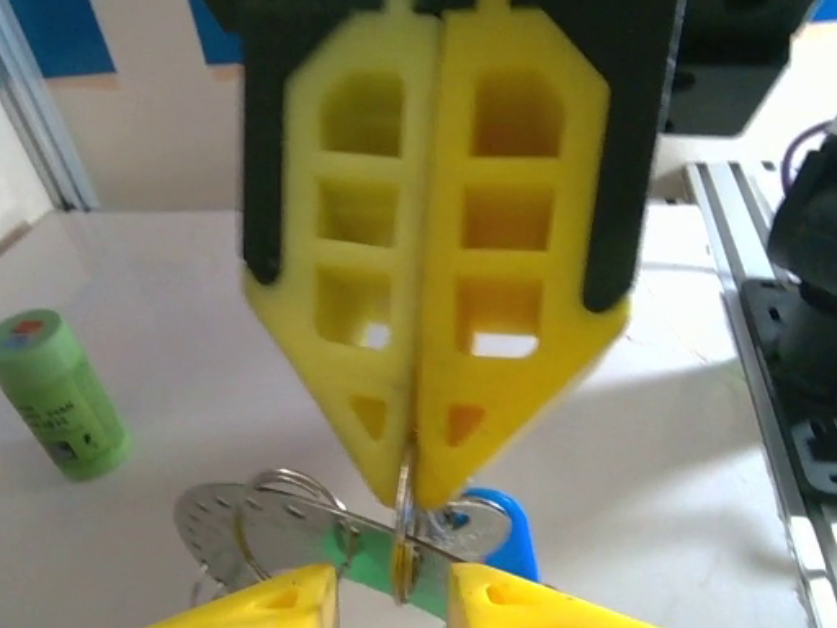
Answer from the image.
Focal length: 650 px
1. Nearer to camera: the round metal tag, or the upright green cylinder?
the round metal tag
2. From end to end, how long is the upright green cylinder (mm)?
115 millimeters
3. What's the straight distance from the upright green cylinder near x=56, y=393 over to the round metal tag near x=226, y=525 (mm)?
313 millimeters
